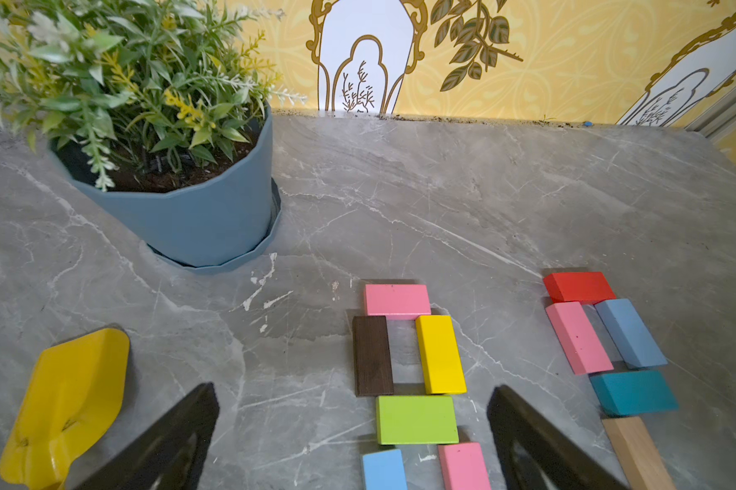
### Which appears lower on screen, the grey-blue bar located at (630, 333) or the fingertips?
the fingertips

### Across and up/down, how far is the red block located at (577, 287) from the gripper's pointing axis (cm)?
23.9 centimetres right, then 8.3 centimetres down

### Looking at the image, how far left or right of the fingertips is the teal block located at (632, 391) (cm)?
24.7 centimetres right

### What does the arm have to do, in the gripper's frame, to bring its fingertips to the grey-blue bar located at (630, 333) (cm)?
27.2 centimetres right, then 10.7 centimetres down, then 13.9 centimetres forward

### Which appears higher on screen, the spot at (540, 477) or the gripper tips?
the gripper tips

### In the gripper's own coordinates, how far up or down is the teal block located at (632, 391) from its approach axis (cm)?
13.1 centimetres down

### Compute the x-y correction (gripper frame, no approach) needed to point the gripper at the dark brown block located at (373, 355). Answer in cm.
2.1 centimetres right, then 9.7 centimetres down

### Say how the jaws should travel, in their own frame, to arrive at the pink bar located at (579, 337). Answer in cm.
21.9 centimetres right, then 10.8 centimetres down, then 13.5 centimetres forward

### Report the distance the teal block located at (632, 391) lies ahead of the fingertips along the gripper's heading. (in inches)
about 3.9 inches

